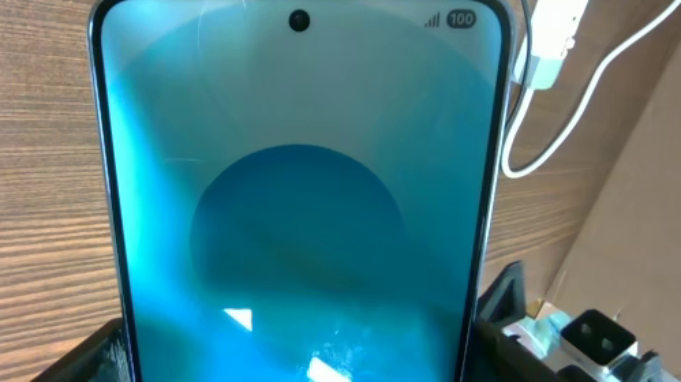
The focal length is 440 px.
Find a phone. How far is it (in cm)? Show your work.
Position in the image: (300, 98)
Endpoints: (109, 206), (490, 206)
Apparent size = 490 - 109 = 381 px
Physical size ≈ 7.1 cm
Distance = focal length × physical size / apparent size = 440 × 7.1 / 381 = 8.2 cm
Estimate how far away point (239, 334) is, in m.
0.092
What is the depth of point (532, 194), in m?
0.614
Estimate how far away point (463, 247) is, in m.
0.085
